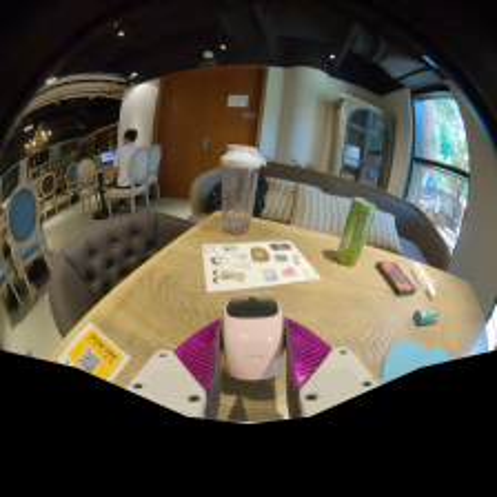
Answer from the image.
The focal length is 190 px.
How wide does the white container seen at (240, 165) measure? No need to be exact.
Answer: 8cm or so.
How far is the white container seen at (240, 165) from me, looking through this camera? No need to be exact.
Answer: 40cm or so.
